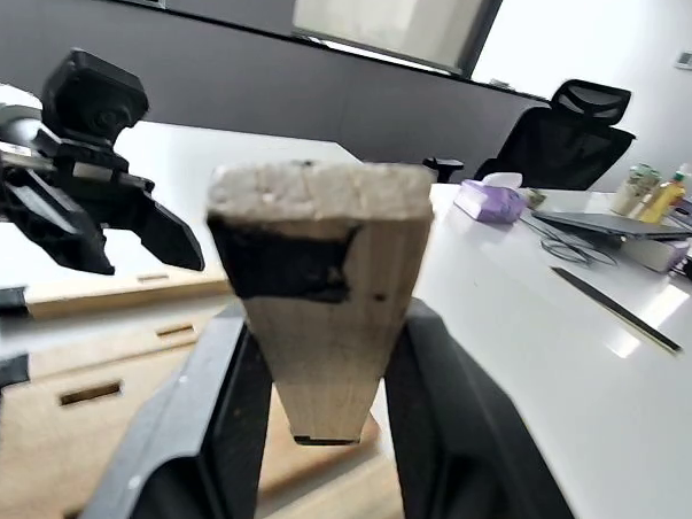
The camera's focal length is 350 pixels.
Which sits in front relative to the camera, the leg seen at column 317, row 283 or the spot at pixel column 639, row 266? the leg seen at column 317, row 283
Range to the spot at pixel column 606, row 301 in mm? 559 millimeters
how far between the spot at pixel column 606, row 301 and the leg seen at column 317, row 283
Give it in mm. 656 millimeters
